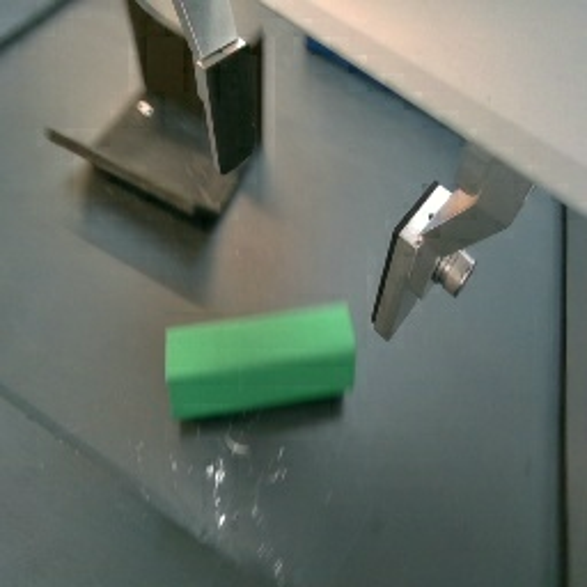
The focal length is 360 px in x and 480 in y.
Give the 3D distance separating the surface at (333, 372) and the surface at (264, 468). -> 0.056 m
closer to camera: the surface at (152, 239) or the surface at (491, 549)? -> The surface at (491, 549)
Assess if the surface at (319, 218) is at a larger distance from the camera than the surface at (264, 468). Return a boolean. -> True
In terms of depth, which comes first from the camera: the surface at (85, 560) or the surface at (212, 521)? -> The surface at (85, 560)
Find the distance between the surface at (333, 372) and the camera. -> 0.196 m
